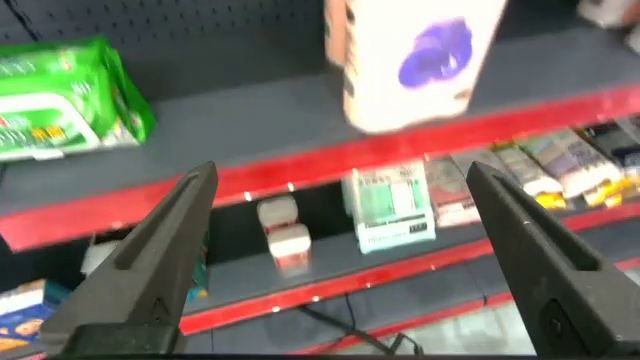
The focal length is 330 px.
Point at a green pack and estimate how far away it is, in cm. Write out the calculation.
Pixel: (74, 106)
Edge pixels: (68, 43), (78, 151)
Apparent size = √((78 - 68)² + (151 - 43)²) = 108 px
Real size ≈ 10.9 cm
Distance = focal length · real size / apparent size = 330 · 10.9 / 108 = 33.3 cm
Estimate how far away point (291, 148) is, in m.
0.367
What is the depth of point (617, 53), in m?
0.458
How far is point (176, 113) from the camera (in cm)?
41.1
